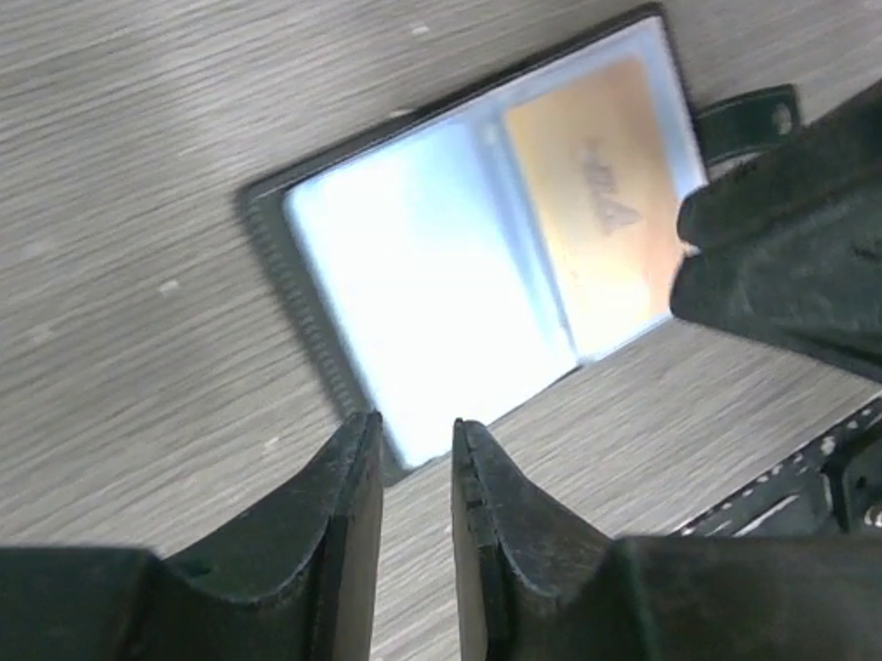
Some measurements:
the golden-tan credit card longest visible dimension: 8.7 cm
